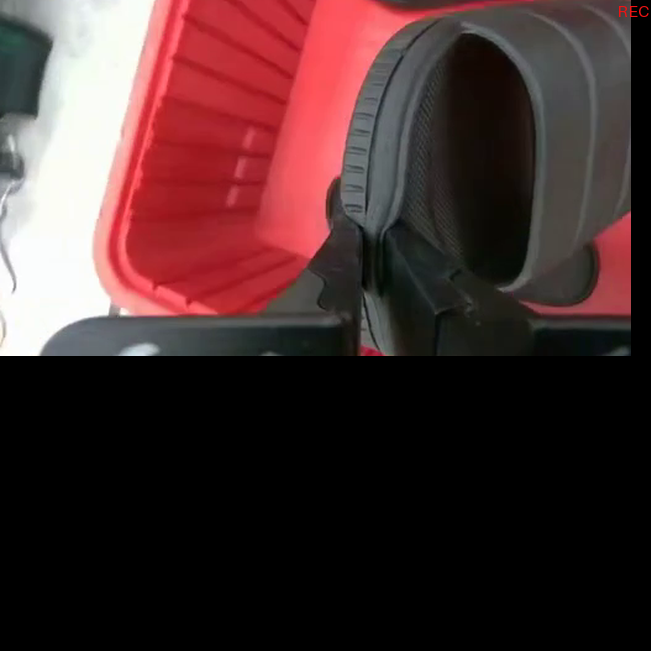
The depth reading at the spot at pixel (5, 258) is 231 cm.
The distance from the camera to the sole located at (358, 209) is 10 cm.
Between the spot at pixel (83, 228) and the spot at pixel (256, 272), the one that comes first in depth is the spot at pixel (256, 272).
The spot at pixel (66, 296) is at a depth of 209 cm.
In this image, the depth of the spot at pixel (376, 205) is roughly 10 cm.
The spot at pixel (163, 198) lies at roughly 34 cm from the camera.
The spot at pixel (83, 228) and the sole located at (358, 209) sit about 227 cm from each other.
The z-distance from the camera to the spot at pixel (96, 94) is 202 cm.
